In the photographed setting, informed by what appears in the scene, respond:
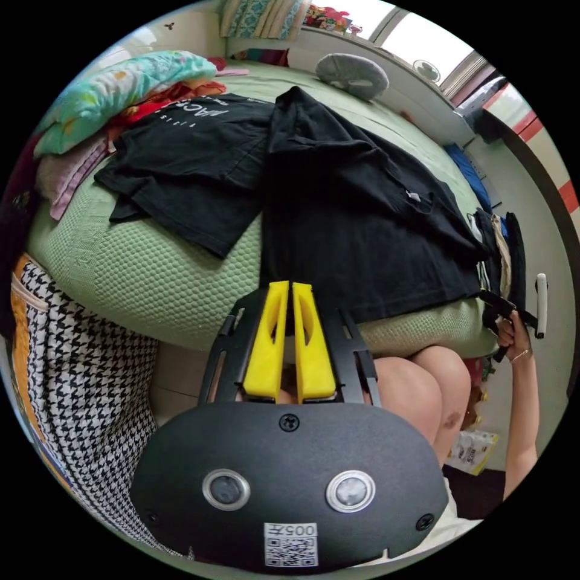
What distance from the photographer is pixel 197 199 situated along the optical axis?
15.9 cm

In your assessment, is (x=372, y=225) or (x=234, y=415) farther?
(x=372, y=225)

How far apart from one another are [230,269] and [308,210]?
11.1 centimetres

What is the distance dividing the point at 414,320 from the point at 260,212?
0.827 ft

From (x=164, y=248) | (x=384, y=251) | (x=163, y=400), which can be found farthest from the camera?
(x=163, y=400)

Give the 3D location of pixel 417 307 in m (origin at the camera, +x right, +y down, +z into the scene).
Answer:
(0.180, 0.018, 0.201)

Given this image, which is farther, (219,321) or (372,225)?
(372,225)

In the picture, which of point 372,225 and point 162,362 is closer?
point 372,225

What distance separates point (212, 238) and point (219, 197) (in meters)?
0.056

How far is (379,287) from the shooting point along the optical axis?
7.58 inches

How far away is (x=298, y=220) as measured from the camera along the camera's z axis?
180mm

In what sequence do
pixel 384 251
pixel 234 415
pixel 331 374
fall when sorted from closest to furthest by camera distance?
pixel 234 415, pixel 331 374, pixel 384 251

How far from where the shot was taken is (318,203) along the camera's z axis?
0.188 metres

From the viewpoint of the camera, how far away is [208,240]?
0.153 m

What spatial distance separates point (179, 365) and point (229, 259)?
555 mm

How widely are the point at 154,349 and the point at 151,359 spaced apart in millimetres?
38

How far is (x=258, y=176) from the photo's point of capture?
0.174m

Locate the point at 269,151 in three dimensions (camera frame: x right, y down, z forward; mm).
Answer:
(-29, -184, 171)

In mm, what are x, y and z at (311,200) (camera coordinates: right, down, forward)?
(24, -113, 187)

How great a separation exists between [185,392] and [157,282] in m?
0.561

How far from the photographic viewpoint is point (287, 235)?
0.177 metres

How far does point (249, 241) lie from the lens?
174 millimetres

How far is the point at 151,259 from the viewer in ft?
0.474
